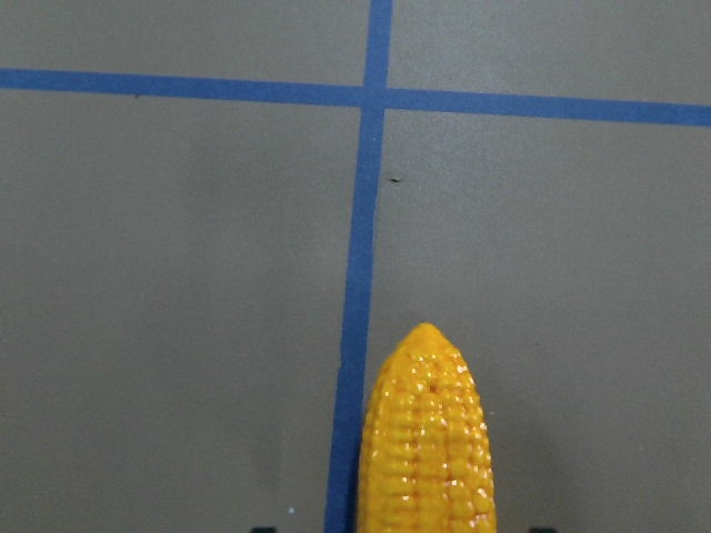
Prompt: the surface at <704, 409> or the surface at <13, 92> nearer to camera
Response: The surface at <704, 409>

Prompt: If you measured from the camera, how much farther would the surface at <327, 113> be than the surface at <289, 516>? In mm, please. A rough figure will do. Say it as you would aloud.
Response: Forty millimetres

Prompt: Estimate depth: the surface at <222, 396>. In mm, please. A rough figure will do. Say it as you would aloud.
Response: One hundred eighty-eight millimetres

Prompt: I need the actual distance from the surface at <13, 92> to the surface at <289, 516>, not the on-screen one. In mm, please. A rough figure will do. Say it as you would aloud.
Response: Two hundred ten millimetres

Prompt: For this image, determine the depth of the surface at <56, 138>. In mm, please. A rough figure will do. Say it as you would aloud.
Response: Two hundred sixteen millimetres

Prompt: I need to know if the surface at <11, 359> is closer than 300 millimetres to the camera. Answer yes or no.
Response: Yes

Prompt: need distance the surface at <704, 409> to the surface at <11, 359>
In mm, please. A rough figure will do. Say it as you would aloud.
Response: Two hundred fifty-seven millimetres

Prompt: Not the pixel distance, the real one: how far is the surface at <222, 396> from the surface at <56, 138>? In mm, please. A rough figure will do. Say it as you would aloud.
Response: One hundred thirty-one millimetres

